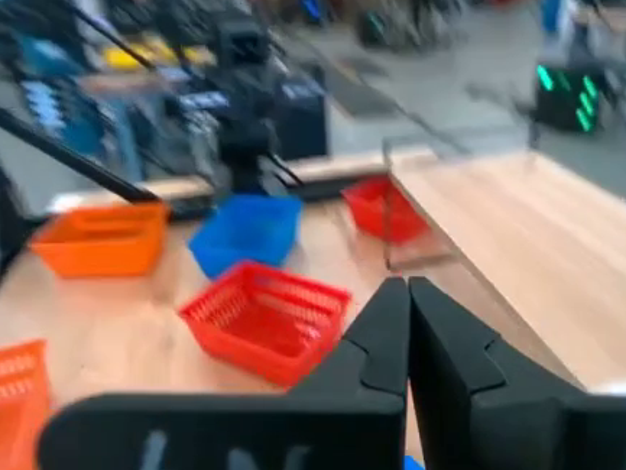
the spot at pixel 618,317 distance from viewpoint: 12.5 in
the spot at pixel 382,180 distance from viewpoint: 30.5 in
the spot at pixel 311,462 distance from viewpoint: 1.3 in
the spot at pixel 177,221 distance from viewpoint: 30.9 in
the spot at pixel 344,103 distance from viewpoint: 153.0 in
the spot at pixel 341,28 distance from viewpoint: 180.2 in
